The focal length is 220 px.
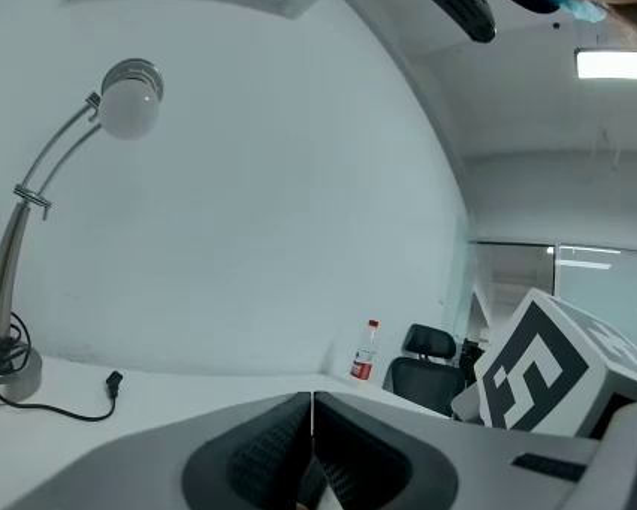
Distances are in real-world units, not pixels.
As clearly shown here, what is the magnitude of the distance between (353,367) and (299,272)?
14.08 inches

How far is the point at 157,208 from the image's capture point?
39.1cm

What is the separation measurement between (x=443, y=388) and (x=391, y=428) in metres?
1.448

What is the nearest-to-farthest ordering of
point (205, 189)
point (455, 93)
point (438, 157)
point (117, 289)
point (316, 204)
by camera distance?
point (117, 289)
point (205, 189)
point (316, 204)
point (438, 157)
point (455, 93)

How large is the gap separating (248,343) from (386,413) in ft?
1.701

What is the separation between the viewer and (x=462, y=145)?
2.454 meters

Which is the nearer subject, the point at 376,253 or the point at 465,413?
the point at 465,413

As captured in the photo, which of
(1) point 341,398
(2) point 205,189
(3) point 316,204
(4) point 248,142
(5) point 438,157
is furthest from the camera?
(5) point 438,157

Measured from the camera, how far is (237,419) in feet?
0.220

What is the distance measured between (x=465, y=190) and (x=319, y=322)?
269.2cm

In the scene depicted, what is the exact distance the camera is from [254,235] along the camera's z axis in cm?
54.2

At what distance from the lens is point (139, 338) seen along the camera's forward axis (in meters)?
0.354

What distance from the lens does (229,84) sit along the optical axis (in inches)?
18.99

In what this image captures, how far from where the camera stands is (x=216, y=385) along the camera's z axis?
39.5 cm

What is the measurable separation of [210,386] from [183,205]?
37.7 centimetres

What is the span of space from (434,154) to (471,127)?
1442 millimetres

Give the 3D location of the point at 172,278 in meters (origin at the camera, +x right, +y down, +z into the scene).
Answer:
(-0.296, 0.043, 0.409)

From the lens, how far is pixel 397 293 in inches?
41.95

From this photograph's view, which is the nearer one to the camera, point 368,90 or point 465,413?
point 465,413

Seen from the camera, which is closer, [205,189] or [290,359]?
[205,189]

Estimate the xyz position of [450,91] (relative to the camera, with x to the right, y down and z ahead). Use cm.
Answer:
(134.1, -169.9, 191.4)

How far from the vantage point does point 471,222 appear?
2.238 meters

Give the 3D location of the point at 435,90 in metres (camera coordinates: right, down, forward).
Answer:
(1.146, -1.646, 1.879)
